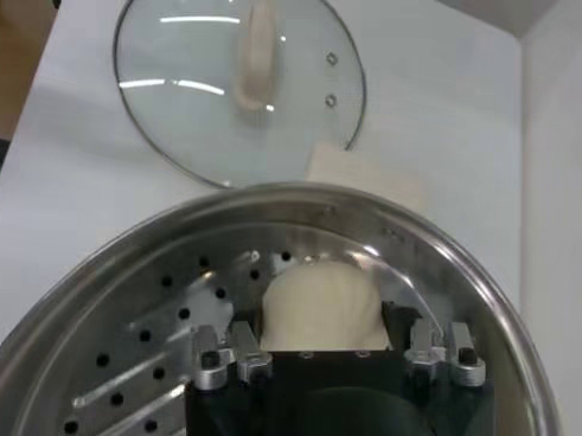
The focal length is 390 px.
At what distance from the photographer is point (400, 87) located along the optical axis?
0.506 m

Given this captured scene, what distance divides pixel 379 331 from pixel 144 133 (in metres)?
0.316

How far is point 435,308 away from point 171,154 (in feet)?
0.971

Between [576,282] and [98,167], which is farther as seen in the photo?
[576,282]

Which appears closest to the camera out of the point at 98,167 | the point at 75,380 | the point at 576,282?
the point at 75,380

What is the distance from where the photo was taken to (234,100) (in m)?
0.440

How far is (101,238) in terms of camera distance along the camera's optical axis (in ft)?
1.242

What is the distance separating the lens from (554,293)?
18.38 inches

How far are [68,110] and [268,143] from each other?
0.664 feet

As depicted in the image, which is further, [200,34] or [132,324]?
[200,34]

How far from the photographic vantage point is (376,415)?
124 millimetres

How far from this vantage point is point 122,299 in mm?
248

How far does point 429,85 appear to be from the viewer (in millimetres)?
520

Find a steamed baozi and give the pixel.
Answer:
(323, 306)

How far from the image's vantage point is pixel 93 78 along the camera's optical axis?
0.411 meters

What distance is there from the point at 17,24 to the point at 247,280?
1.266 m

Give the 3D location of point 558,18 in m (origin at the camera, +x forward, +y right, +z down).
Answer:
(0.551, 0.390, -0.290)

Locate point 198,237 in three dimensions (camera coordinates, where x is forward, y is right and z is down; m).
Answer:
(0.258, -0.060, 0.013)
